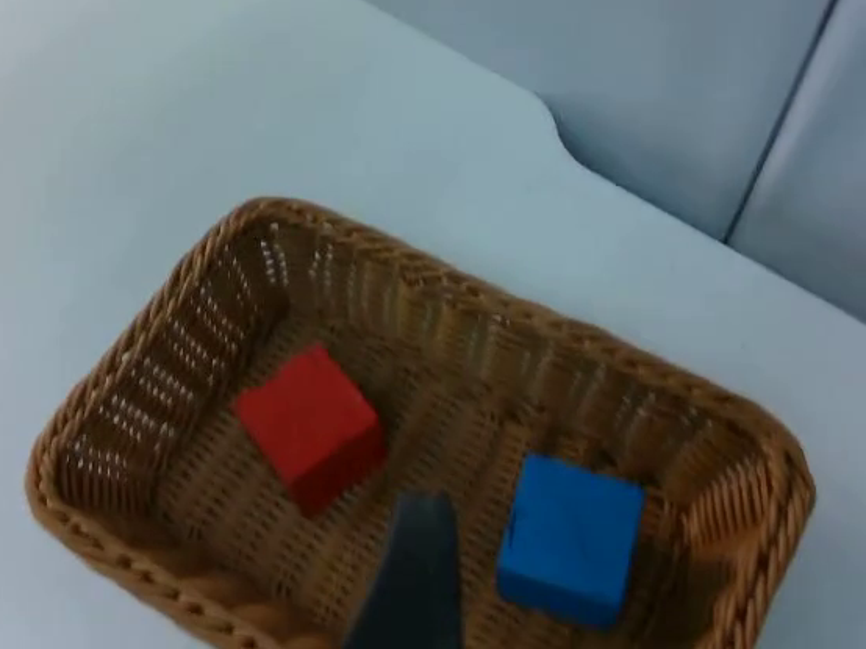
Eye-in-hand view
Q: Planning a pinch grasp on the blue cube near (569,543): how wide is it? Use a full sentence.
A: A grasp on the blue cube near (569,543) requires a jaw opening of about 4.8 cm.
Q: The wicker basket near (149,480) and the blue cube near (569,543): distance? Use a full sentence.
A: Measured in 3D, the distance from the wicker basket near (149,480) to the blue cube near (569,543) is 20.2 cm.
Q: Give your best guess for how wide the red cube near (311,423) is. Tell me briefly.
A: The red cube near (311,423) measures 4.9 cm across.
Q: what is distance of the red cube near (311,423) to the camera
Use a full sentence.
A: The camera's distance to the red cube near (311,423) comes out to 41.6 cm.
